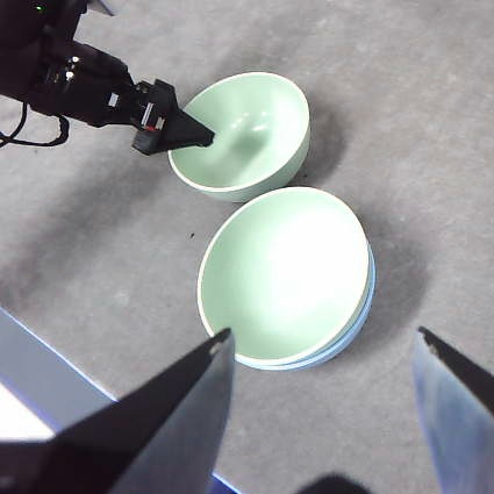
The estimated depth of the mint-green bowl at pixel (255, 111) from the camera is 521mm.
Along its own axes, the gripper should go toward the mint-green bowl at pixel (255, 111) by 69mm to the left and 4mm up.
